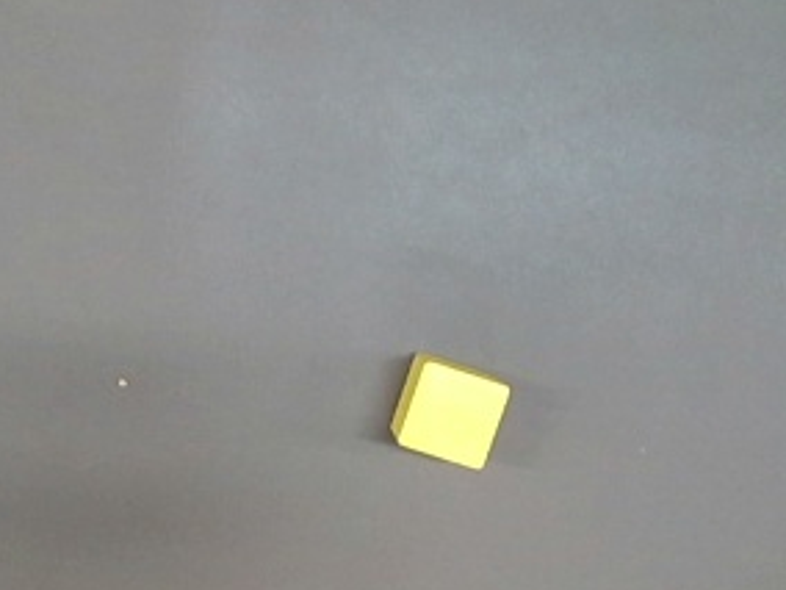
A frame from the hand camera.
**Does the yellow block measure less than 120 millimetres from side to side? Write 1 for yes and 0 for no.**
1

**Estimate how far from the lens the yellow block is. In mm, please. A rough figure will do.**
593 millimetres

